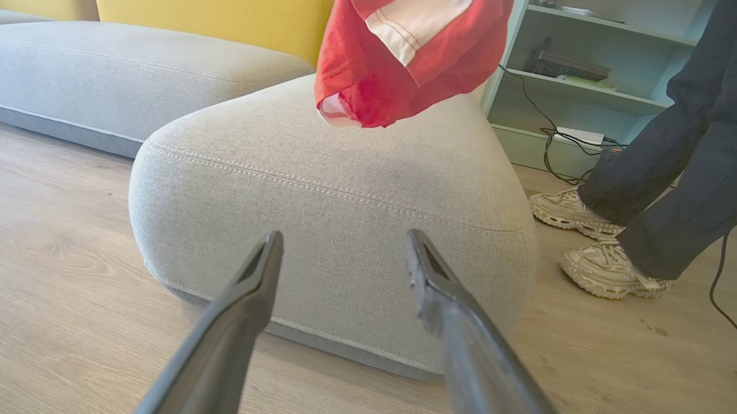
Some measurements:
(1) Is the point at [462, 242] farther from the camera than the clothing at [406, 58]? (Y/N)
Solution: Y.
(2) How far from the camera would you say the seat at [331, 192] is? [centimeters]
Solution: Approximately 35.3 cm.
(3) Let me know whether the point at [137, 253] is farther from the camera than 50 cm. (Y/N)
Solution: Y.
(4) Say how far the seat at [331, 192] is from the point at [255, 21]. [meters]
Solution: Approximately 1.061 m.
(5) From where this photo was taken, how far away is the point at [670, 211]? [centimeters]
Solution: Approximately 68.9 cm.
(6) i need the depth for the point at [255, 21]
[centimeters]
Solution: Approximately 109.1 cm.
